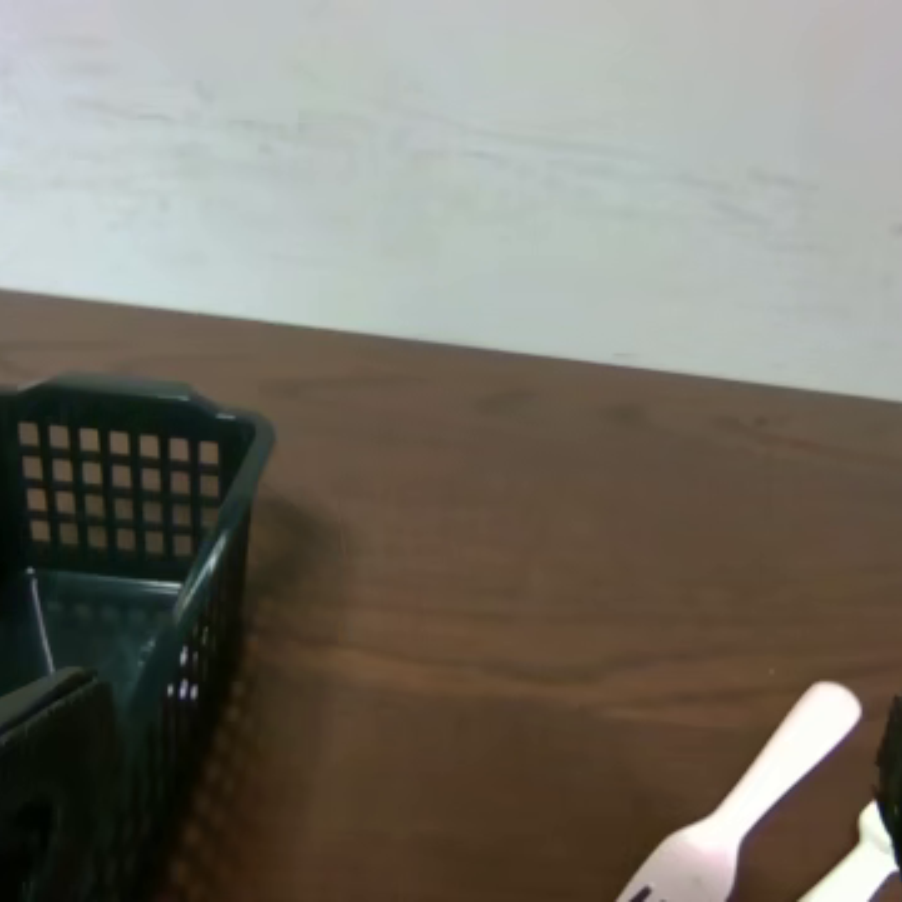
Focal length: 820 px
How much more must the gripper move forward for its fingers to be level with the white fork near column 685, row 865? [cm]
11.7 centimetres
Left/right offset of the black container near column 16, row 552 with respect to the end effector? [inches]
left 8.0 inches
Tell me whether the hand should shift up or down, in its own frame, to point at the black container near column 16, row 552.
down
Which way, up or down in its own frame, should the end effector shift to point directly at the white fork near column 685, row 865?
down
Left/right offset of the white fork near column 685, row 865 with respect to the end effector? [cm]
right 6.4 centimetres
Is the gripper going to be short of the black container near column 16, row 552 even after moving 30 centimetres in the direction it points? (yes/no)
no
